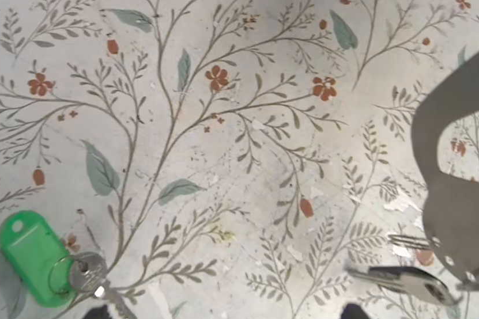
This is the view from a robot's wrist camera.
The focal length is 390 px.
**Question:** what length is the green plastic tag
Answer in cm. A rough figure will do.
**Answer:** 5

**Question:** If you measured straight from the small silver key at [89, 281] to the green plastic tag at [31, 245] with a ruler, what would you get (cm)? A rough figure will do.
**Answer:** 3

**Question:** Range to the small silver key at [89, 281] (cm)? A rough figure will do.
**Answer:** 19

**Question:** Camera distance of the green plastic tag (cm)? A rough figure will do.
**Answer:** 19

